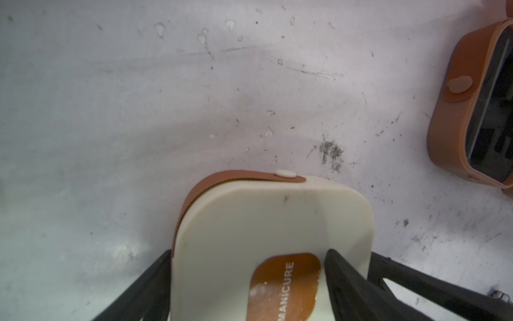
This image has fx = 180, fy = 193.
Question: How far left or right should I steer the arm to line up with the brown label seen at (284, 285)?
Answer: Right 1.5 cm

Question: What's the distance from my viewpoint to the brown label seen at (284, 285)?
Answer: 9.0 cm

